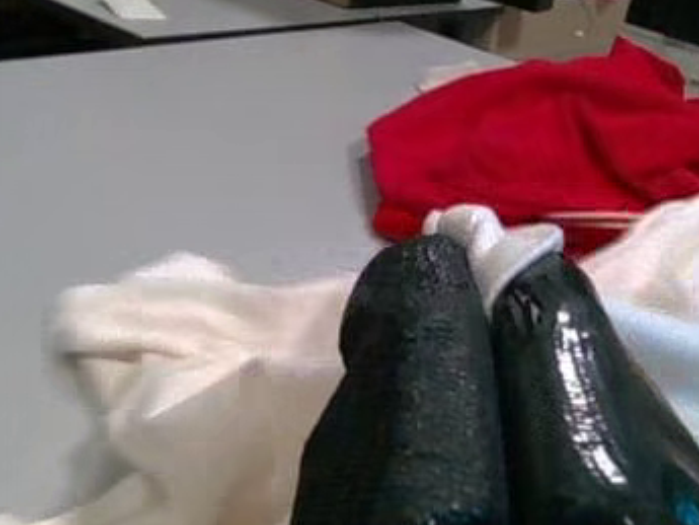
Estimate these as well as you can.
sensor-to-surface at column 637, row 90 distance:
53 centimeters
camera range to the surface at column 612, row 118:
52 centimeters
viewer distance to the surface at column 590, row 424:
6 centimeters
